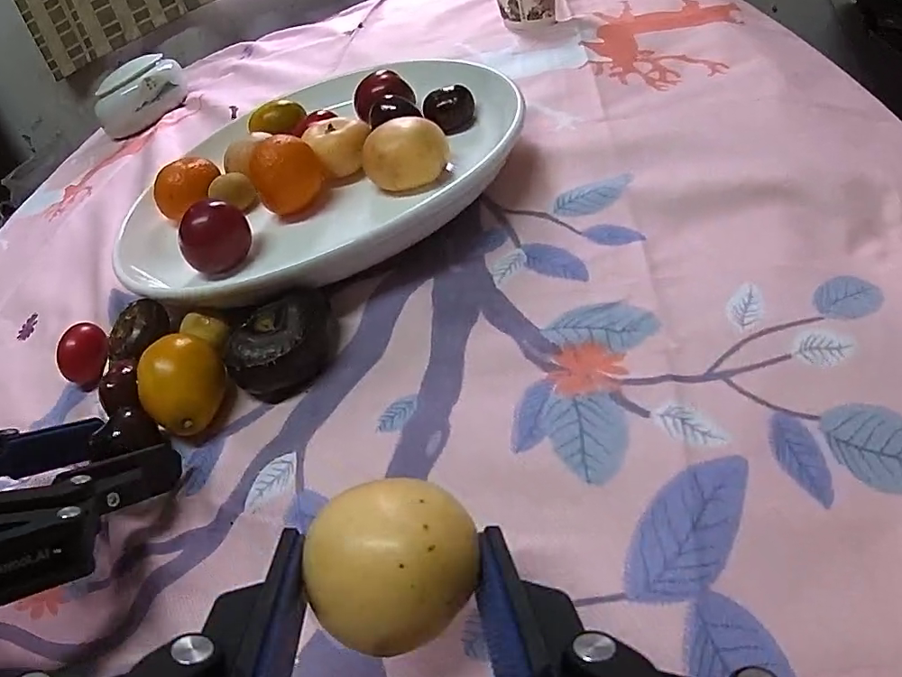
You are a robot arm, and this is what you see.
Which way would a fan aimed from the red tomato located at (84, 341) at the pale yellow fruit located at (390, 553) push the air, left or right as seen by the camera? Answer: right
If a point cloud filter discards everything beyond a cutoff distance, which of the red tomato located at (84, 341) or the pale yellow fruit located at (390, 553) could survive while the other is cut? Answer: the pale yellow fruit
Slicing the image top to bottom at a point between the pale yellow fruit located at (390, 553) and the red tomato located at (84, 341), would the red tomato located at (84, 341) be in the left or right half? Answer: left
